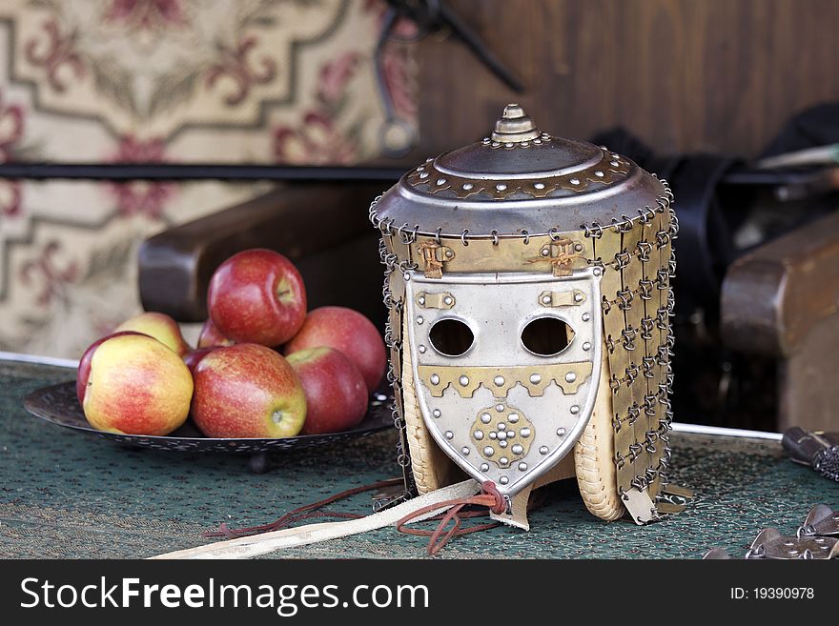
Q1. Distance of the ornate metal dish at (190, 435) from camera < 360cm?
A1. yes

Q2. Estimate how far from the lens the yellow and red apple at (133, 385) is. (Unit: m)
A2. Estimated at 1.460m.

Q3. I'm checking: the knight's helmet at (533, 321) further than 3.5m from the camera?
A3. no

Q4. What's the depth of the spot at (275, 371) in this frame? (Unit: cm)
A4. 146.8cm.

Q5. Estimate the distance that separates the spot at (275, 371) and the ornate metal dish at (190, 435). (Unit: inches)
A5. My estimate is 3.5in.

